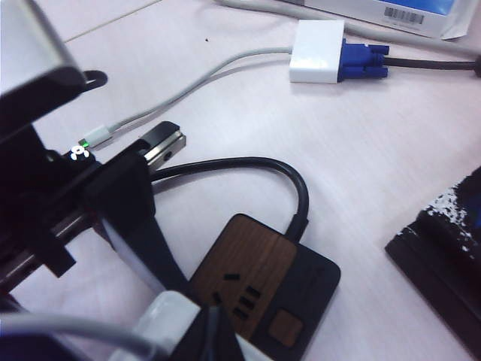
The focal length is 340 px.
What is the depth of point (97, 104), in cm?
31.9
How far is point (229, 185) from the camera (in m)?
0.26
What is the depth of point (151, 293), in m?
0.23
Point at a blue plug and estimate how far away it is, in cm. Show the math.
Position in the image: (361, 62)
Edges: (339, 60), (383, 66)
Apparent span = √((383 − 339)² + (66 − 60)²) = 44 px
Actual span ≈ 3.4 cm
Depth = focal length × actual span / apparent span = 340 × 3.4 / 44 = 26.3 cm
